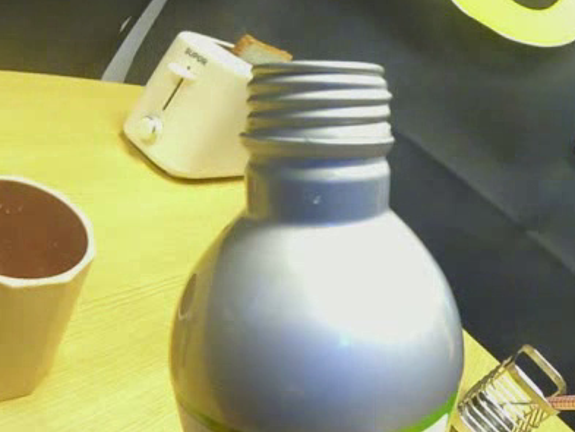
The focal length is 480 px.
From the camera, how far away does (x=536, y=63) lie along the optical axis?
0.641 m

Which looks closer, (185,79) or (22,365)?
(22,365)

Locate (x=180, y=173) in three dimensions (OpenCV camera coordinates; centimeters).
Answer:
(-12.4, -5.9, 54.8)

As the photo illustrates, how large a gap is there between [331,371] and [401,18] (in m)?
0.823

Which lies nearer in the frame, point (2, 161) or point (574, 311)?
point (2, 161)

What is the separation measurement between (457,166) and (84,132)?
537mm

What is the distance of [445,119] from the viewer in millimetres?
721

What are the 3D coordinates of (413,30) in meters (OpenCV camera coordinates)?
(0.205, -0.370, 0.743)

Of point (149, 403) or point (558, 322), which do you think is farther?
point (558, 322)

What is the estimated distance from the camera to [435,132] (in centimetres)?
72.9

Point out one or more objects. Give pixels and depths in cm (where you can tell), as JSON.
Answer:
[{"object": "cream faceted cup", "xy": [8, 299], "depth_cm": 16.9}, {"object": "white toaster", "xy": [188, 110], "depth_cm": 51.7}, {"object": "small wire rack", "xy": [509, 403]}, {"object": "silver bottle", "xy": [316, 350], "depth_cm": 7.4}]

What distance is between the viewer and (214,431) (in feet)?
0.266

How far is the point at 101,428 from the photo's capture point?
21.9 cm

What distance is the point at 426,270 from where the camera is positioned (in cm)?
8.9

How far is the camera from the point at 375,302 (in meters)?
0.078

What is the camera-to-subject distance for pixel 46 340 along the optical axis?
20.1 centimetres

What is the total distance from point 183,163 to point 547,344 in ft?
1.976

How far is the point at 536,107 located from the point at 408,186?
253 millimetres
